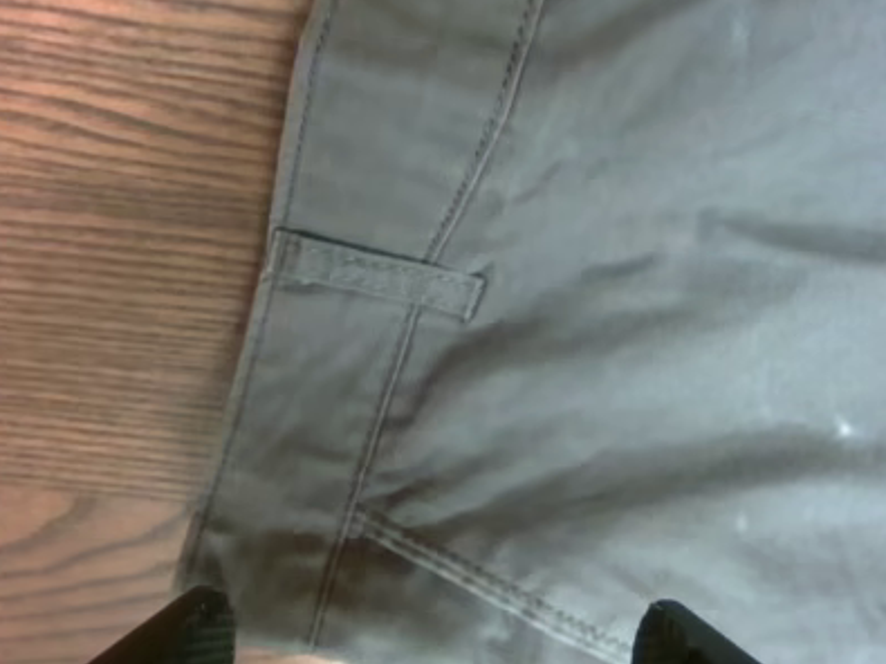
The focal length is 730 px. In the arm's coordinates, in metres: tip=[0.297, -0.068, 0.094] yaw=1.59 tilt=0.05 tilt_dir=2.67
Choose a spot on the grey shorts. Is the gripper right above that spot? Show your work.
Grey shorts: at (698, 346)
Spot straight below the gripper: (428, 341)
Error right in the picture ≈ 0.072 m
Error up in the picture ≈ -0.001 m
Picture right, in the arm's axes = (cos(yaw), sin(yaw)) = (cos(1.59), sin(1.59)) = (-0.019, 1.000)
Picture up, in the arm's axes = (-sin(yaw), cos(yaw)) = (-1.000, -0.019)
Move = error right * picture right + error up * picture up = 0.072 * (-0.019, 1.000) + (-0.001) * (-1.000, -0.019) = (0.000, 0.072) m
Goal = tip + move = (0.297, -0.068) + (0.000, 0.072) = (0.297, 0.004) m
Distance to move = sqrt(0.000^2 + 0.072^2) = 0.072 m
Lined up (within 0.02 m)? 0.072 >= 0.02, so no
